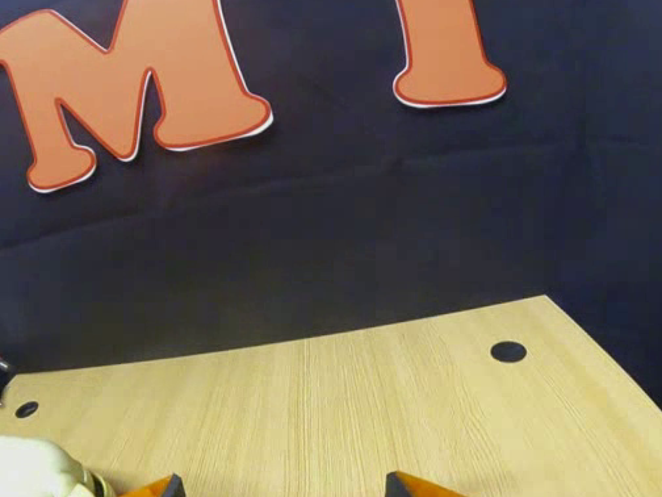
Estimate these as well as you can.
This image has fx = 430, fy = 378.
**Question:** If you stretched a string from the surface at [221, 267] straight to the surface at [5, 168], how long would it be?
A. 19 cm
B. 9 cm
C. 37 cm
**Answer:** C.

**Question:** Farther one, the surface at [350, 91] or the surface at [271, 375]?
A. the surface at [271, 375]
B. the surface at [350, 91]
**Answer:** A.

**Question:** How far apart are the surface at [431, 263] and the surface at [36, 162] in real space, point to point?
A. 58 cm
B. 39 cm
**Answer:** A.

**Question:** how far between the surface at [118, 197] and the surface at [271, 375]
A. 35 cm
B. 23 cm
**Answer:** A.

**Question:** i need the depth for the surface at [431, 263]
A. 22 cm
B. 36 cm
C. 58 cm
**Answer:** C.

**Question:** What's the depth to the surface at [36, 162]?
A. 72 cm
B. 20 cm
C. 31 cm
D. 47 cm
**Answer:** D.

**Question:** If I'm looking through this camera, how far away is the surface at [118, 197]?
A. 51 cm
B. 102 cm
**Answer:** A.

